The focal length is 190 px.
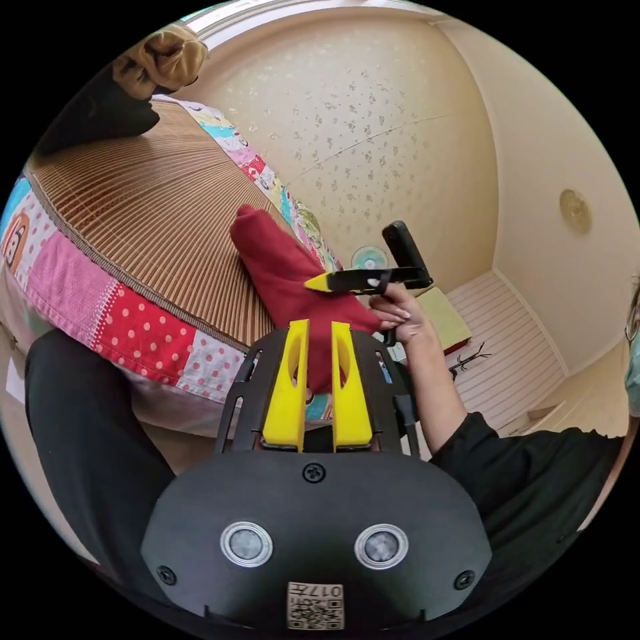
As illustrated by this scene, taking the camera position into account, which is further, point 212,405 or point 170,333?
point 212,405

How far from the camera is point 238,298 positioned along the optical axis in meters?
0.351

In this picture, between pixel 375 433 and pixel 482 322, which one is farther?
pixel 482 322

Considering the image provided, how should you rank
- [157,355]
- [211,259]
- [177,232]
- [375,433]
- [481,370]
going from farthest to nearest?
[481,370] → [211,259] → [177,232] → [157,355] → [375,433]

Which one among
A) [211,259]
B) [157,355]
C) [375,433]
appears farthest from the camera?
[211,259]

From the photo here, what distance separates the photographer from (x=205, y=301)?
0.268m

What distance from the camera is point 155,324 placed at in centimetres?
18.4

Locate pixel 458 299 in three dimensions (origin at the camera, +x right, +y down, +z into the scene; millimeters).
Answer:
(2592, -537, 3003)

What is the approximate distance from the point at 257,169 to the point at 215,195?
951 millimetres

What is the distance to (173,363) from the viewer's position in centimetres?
20.0

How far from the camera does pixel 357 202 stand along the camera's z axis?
5.848 feet

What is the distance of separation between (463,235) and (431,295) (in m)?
1.159

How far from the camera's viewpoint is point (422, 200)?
178.4 centimetres

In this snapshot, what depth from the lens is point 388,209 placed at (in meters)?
1.877

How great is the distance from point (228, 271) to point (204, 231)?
0.112 m

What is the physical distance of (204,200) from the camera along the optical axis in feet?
1.215

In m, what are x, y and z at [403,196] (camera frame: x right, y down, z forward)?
(0.937, -1.512, 1.747)

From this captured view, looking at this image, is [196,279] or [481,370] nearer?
[196,279]

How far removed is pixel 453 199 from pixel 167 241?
290.6 centimetres

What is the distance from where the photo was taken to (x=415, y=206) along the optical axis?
1.847 m

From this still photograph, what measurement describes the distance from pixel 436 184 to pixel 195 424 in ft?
9.311

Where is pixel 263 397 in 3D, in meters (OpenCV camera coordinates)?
(-0.024, 0.029, 0.073)

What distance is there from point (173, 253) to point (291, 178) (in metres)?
1.825
